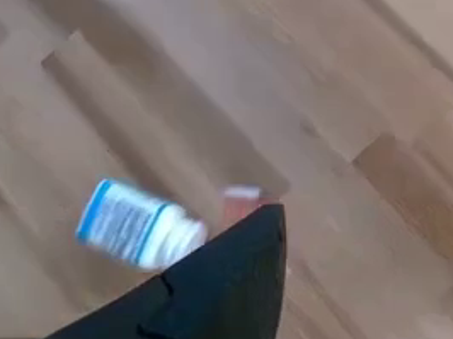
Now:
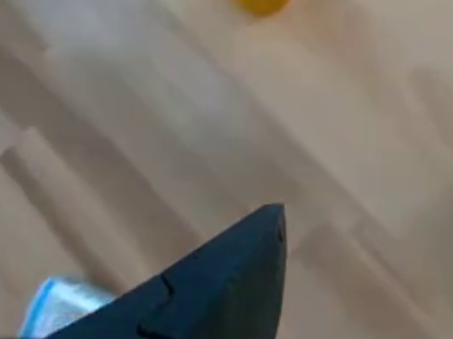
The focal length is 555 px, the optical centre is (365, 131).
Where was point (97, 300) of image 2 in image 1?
[155, 203]
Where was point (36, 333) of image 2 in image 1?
[94, 232]
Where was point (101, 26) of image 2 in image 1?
out of view
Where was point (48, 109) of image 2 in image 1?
[93, 15]
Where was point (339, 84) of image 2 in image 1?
out of view
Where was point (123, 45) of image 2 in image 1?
out of view
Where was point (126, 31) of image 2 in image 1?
out of view
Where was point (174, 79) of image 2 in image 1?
out of view
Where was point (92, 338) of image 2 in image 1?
on the gripper
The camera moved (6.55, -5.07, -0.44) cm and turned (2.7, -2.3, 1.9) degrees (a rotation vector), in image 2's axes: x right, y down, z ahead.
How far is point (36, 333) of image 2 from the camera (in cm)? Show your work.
In image 1: (94, 232)
Lens distortion: too large to triangulate
Depth ≈ 40.3 cm
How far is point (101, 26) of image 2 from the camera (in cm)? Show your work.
In image 1: out of view, so can't triangulate
Depth ≈ 50.4 cm
